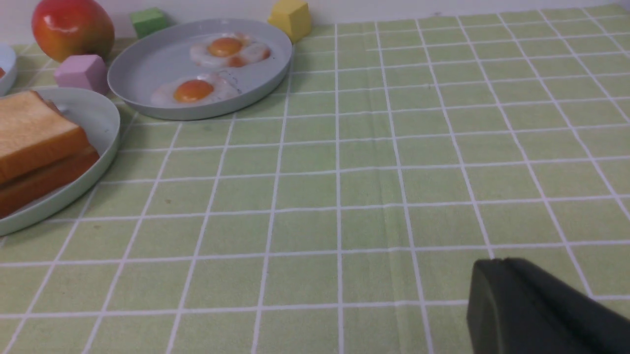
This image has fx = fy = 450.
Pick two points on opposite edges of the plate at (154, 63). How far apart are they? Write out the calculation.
Physical span ≈ 18.2 cm
Edge pixels: (110, 87), (292, 52)
Span in pixels = sqrt((292 - 110)^2 + (87 - 52)^2) = 185 px
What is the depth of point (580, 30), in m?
0.483
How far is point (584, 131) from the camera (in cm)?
36.2
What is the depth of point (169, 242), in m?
0.308
